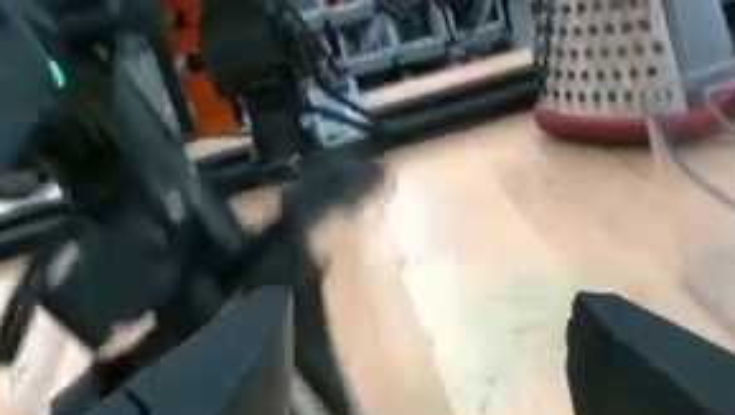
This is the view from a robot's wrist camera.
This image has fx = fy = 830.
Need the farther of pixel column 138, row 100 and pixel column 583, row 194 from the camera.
Pixel column 583, row 194 is farther.

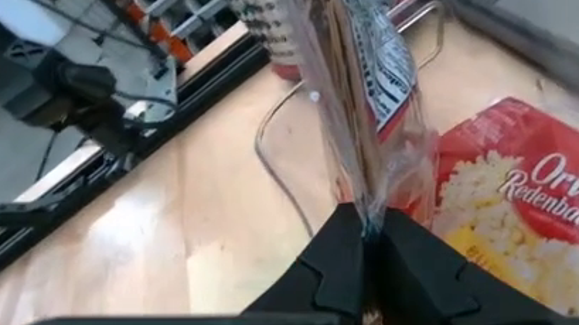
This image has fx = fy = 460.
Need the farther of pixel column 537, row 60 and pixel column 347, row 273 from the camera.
Pixel column 537, row 60 is farther.

